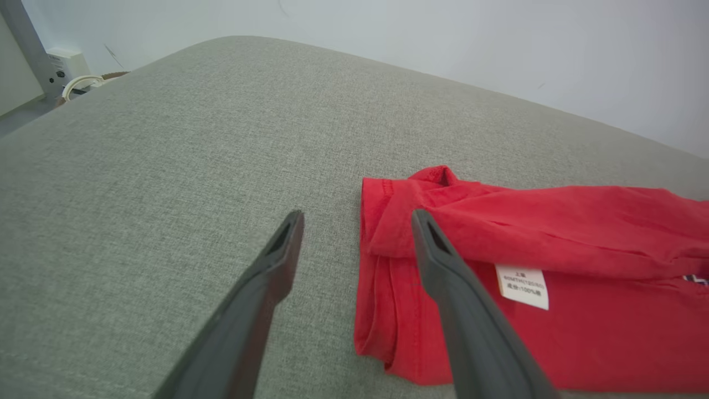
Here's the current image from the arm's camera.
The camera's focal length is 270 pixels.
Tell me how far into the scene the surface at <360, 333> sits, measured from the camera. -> Around 13.1 centimetres.
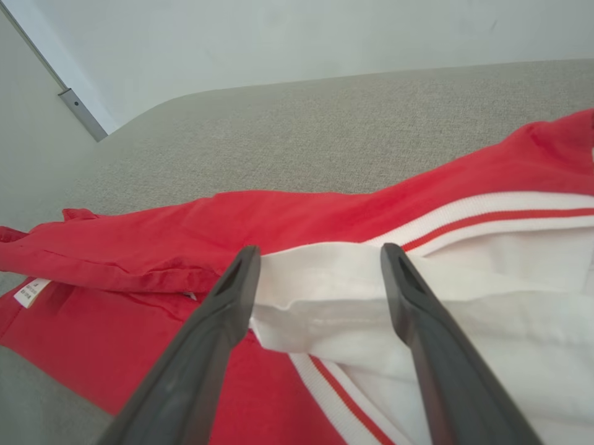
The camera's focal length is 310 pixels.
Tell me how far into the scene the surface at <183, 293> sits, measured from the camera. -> Around 17.0 centimetres.
